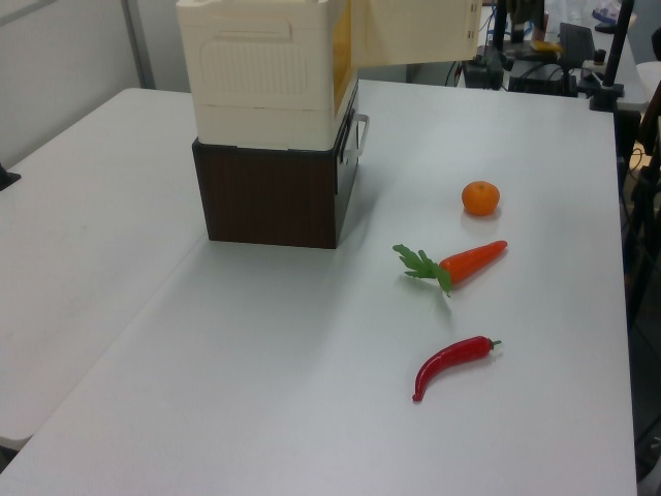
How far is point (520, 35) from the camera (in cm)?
111.1
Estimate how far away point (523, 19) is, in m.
1.07
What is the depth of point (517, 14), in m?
1.06
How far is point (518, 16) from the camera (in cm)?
106.3
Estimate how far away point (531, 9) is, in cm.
104.8
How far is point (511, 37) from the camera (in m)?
1.12
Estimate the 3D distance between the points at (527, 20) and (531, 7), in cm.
3.4
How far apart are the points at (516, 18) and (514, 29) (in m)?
0.04
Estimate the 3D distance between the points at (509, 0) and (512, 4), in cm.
2.2
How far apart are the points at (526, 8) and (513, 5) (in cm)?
3.4
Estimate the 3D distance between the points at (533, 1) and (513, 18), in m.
0.05
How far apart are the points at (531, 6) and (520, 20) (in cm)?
3.8
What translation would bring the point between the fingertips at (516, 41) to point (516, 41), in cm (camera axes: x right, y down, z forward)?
-0.2, 0.2, -0.7
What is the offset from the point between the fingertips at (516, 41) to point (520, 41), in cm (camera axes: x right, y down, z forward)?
0.3, 0.2, -0.7
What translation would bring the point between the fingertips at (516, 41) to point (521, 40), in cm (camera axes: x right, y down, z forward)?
0.3, 0.2, -1.3
